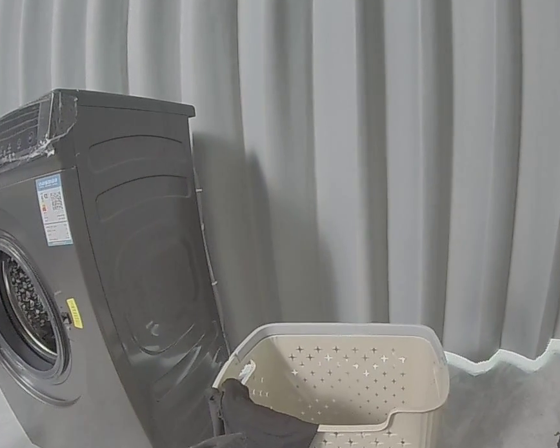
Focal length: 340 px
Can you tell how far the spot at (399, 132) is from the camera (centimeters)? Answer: 87.4 centimeters.
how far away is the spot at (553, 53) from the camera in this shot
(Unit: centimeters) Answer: 66.5 centimeters.
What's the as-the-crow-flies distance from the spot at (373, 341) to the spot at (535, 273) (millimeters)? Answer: 602 millimeters.
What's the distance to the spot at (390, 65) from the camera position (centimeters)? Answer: 85.1 centimeters.
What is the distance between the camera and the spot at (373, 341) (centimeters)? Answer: 64.1 centimeters.
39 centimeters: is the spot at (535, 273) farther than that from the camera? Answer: Yep.
